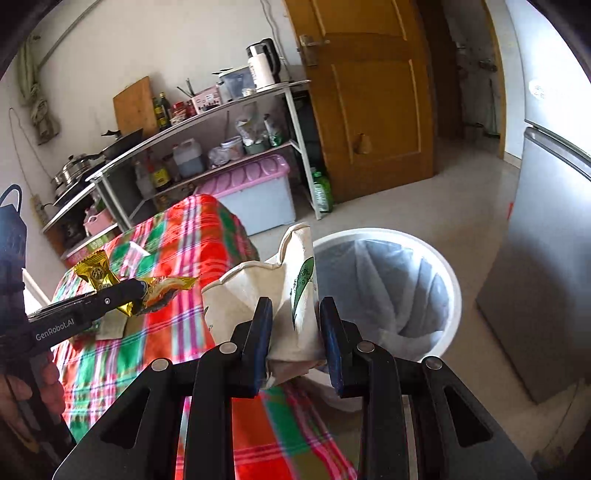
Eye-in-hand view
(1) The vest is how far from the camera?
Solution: vest not visible
(2) Tell me the distance from the viewpoint to point (249, 149).
Solution: about 46.7 inches
(3) Camera-to-crushed white paper cup range?
Solution: about 5.1 inches
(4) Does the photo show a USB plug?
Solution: no
